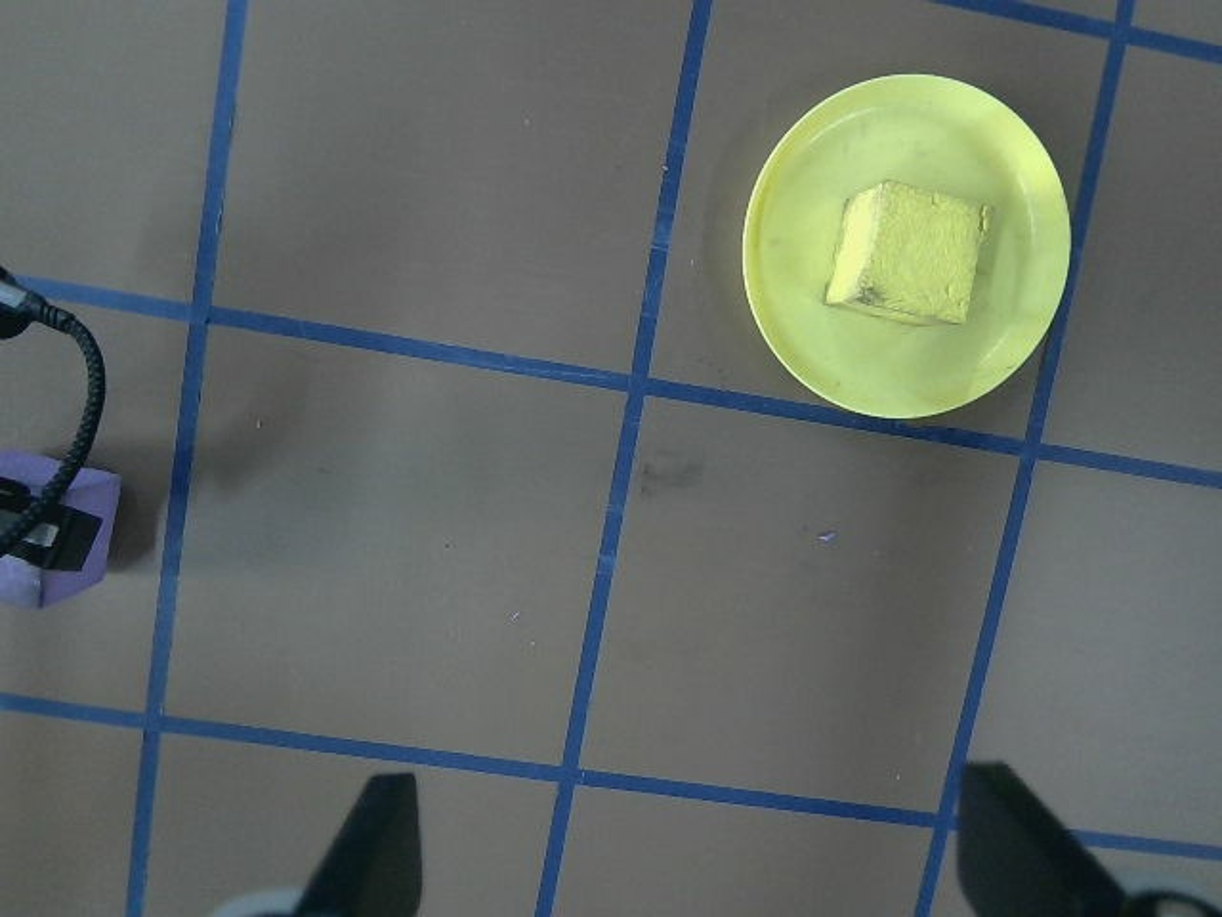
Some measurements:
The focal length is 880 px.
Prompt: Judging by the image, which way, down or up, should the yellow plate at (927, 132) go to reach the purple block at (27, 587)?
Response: down

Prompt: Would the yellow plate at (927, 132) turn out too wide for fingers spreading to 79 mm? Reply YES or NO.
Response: YES

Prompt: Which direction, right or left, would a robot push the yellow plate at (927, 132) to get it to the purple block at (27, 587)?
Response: left

